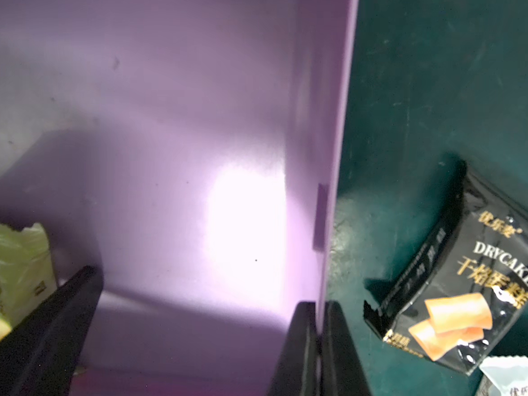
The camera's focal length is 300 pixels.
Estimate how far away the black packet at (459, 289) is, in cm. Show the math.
Actual span ~ 7.0 cm
Opposite edges: (412, 354), (522, 207)
Span in the image = sqrt((522 - 412)**2 + (354 - 207)**2) = 184 px
Distance from the camera = focal length * actual span / span in the image = 300 * 7.0 / 184 = 11.4 cm
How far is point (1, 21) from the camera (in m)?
0.113
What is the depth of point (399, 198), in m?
0.126
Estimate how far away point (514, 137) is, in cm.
11.7
